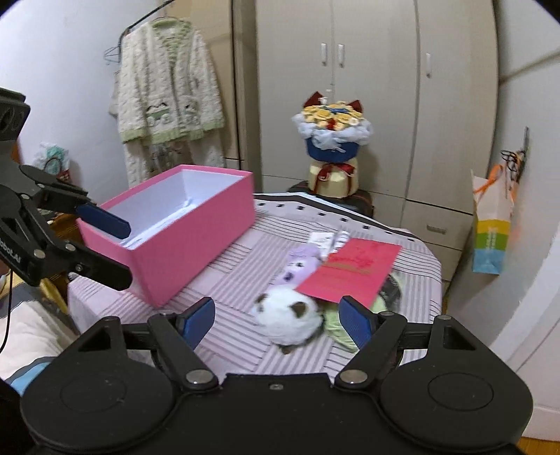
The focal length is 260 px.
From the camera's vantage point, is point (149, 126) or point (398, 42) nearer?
point (398, 42)

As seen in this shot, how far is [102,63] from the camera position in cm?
108.5

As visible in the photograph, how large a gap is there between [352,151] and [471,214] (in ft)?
2.103

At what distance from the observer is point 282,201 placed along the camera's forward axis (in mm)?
666

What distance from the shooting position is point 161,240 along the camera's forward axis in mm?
331

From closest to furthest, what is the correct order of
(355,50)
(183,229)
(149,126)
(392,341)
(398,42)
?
1. (392,341)
2. (183,229)
3. (398,42)
4. (355,50)
5. (149,126)

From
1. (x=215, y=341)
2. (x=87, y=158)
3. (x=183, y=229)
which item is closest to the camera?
(x=215, y=341)

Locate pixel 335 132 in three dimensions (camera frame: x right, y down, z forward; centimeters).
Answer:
(19.4, -36.4, 78.8)

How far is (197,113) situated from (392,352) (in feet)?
4.627

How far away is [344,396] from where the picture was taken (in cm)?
5.1

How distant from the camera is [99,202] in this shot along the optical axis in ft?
4.844

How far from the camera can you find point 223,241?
1.541 ft

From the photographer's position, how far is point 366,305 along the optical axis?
256 millimetres

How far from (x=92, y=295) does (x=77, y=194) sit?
0.262m

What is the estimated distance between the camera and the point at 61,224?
986mm

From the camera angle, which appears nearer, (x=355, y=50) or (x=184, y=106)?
(x=355, y=50)

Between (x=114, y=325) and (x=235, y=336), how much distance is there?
0.867 feet

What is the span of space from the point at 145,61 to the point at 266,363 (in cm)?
126.7

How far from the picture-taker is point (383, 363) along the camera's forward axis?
6.2 cm

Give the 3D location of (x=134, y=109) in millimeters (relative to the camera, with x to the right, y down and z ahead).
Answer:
(-629, -595, 917)

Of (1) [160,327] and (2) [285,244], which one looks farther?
(2) [285,244]

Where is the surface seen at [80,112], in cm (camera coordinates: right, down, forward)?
(-122.5, -82.1, 112.6)
